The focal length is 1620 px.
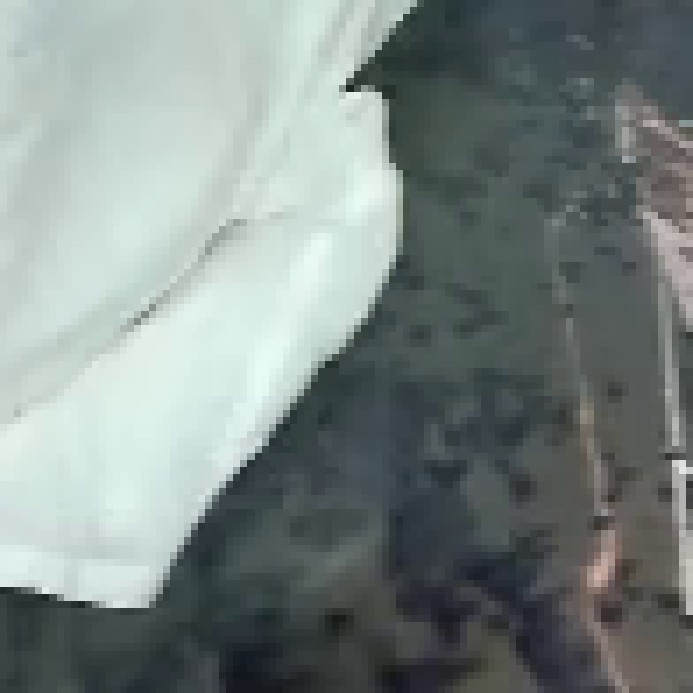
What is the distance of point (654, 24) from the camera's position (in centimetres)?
63.1

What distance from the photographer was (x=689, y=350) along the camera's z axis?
545mm

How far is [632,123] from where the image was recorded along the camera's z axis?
608 mm

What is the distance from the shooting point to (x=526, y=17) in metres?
0.649

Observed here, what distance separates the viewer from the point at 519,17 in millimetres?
650

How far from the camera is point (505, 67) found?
638 mm

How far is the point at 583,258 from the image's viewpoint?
0.577m

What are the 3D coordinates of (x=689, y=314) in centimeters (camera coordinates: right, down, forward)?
(11.4, -1.0, 55.5)

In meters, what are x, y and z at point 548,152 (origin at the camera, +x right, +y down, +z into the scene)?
(0.073, -0.069, 0.610)

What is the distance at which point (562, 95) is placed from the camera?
62.4cm

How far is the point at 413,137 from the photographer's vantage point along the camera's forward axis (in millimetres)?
623

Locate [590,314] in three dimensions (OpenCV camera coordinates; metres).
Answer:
(0.082, -0.010, 0.561)

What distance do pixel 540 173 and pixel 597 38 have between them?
0.211 feet
